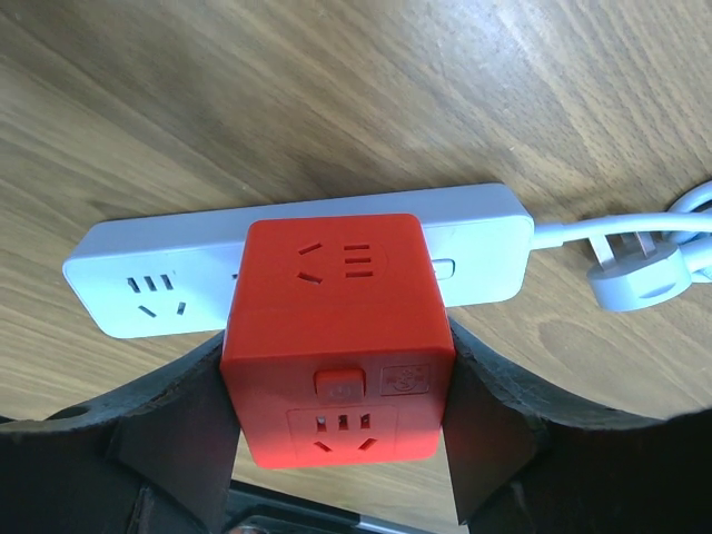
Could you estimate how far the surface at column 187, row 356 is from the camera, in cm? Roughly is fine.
11 centimetres, roughly.
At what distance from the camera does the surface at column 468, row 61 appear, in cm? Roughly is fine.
14 centimetres from the camera.
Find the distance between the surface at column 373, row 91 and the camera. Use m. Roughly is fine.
I'd say 0.15 metres.
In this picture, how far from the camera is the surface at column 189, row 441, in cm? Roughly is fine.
The camera is 9 centimetres from the surface at column 189, row 441.
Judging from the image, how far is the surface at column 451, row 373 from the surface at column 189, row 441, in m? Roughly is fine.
Around 0.06 metres, point to point.
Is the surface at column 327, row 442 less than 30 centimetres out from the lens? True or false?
true
